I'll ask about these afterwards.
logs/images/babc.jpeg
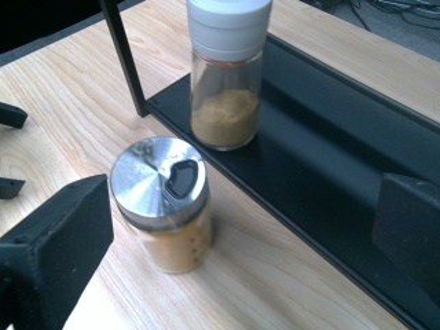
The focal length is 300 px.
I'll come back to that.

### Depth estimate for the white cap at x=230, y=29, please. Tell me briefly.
About 18.4 cm from the camera.

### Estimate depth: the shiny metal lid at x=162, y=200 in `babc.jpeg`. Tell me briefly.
I'd estimate 15.2 cm.

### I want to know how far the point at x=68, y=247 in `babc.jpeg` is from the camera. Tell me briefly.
Depth: 6.6 cm.

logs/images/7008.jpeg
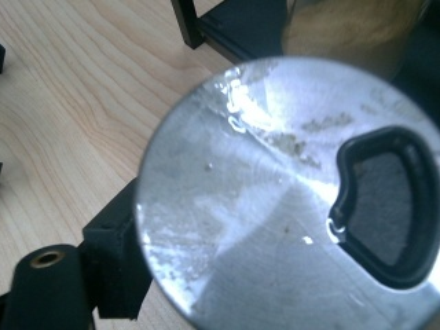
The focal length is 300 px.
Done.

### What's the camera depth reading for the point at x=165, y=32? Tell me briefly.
Maybe 21.1 cm.

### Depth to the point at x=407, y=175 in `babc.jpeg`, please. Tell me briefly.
I'd say 27.2 cm.

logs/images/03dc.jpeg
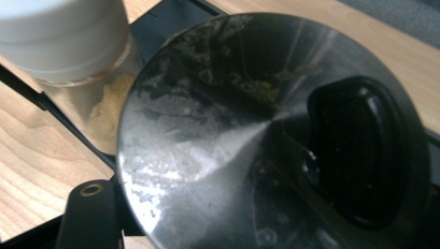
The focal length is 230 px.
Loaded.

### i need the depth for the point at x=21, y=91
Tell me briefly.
Around 19.1 cm.

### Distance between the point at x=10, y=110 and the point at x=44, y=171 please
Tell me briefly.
Just about 7.6 cm.

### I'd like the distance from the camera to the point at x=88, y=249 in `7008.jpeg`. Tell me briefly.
Looks like 7.3 cm.

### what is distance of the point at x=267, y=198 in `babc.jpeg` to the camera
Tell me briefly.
Somewhere near 25.6 cm.

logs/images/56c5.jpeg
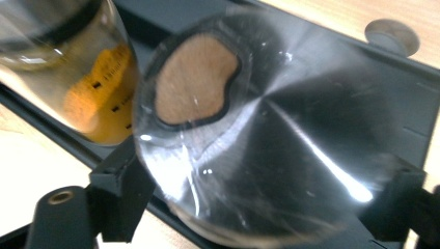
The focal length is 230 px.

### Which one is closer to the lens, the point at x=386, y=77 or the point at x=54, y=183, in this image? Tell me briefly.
The point at x=54, y=183 is nearer the lens.

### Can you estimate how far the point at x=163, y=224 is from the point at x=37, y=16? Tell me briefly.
Somewhere around 12.6 cm.

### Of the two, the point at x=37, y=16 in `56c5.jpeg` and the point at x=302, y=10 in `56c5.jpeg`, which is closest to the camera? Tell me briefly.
Going with the point at x=37, y=16 in `56c5.jpeg`.

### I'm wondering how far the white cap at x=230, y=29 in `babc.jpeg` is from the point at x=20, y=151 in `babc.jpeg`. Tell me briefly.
Best guess: 24.3 cm.

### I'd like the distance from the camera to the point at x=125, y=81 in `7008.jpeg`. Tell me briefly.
The point at x=125, y=81 in `7008.jpeg` sits about 19.6 cm away.

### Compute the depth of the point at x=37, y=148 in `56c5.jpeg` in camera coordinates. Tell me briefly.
16.5 cm from the camera.

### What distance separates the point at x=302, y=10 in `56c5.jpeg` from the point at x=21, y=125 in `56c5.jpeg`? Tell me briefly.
About 27.3 cm apart.

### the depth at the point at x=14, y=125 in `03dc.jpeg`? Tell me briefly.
It's 21.1 cm away.

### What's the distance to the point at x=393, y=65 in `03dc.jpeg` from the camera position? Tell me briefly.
26.4 cm.

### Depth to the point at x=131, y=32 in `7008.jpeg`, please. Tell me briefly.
Somewhere near 21.5 cm.

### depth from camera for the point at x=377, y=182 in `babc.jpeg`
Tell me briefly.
26.8 cm or so.

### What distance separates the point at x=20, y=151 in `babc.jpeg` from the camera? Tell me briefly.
29.1 cm.

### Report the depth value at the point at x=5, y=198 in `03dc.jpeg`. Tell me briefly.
Around 18.6 cm.

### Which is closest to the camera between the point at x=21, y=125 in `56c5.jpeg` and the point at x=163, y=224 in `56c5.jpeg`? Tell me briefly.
The point at x=163, y=224 in `56c5.jpeg` is closest.

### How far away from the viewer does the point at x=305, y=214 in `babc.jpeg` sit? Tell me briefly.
Maybe 25.0 cm.

